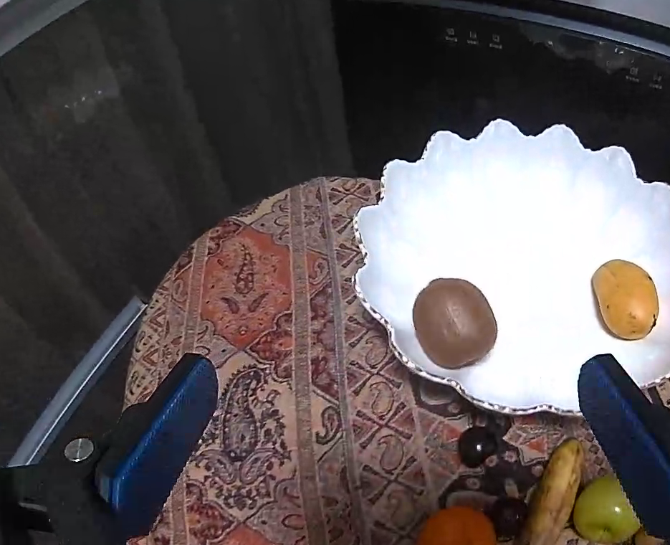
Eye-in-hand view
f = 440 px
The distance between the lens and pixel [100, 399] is 47.5 cm.
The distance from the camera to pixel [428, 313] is 30.8 cm.
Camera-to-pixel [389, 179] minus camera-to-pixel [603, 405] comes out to 28.1 cm.
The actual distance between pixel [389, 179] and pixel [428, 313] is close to 12.6 cm.
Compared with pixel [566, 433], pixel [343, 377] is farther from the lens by 6.6 cm.
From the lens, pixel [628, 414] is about 7.4 cm away.
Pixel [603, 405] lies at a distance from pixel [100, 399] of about 54.0 cm.
